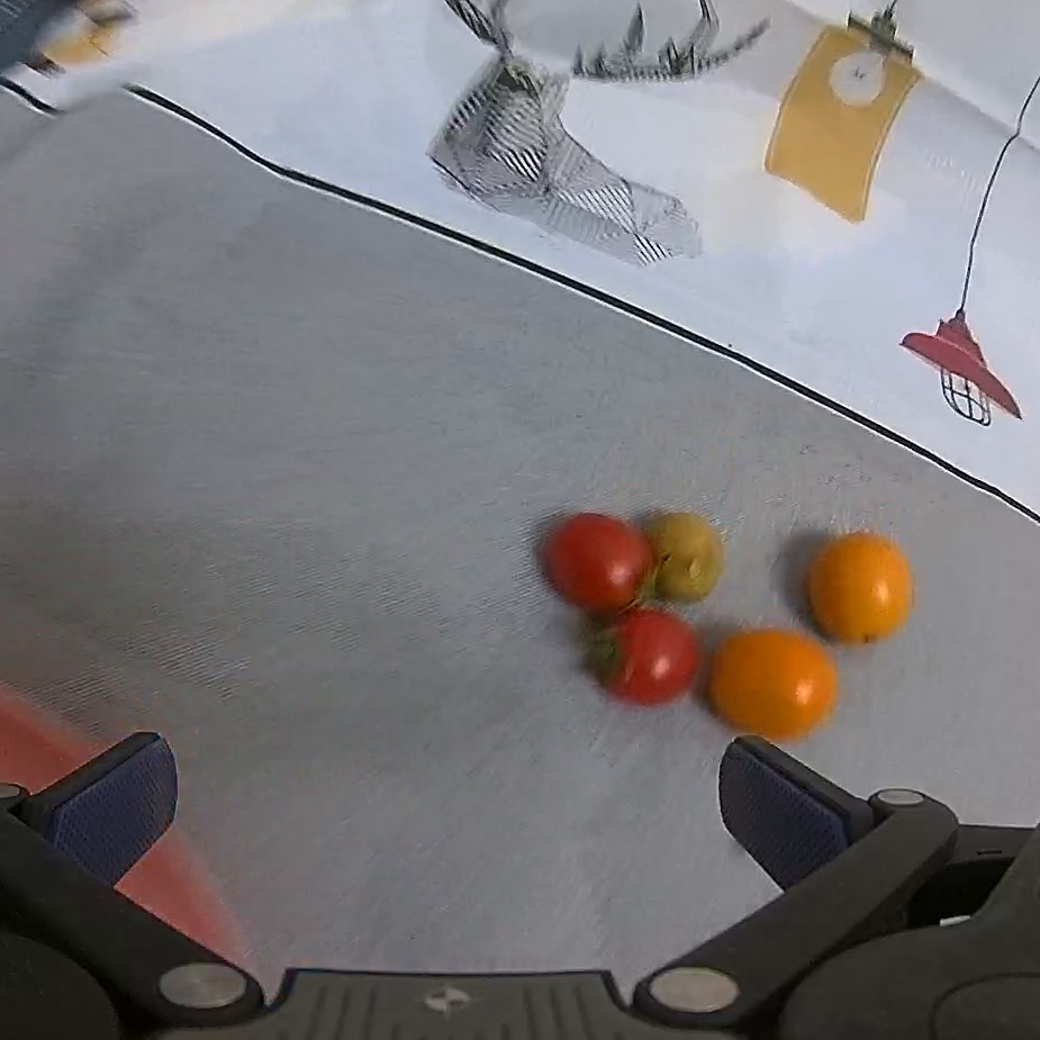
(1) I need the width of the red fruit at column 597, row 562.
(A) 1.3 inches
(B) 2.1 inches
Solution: A
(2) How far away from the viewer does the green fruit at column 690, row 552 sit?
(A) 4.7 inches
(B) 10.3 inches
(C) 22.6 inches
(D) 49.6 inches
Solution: B
